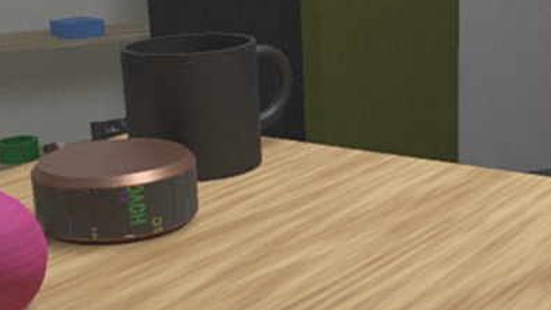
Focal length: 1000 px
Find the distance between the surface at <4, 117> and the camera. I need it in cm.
270.5
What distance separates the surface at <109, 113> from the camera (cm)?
278.9
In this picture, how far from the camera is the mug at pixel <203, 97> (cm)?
57.4
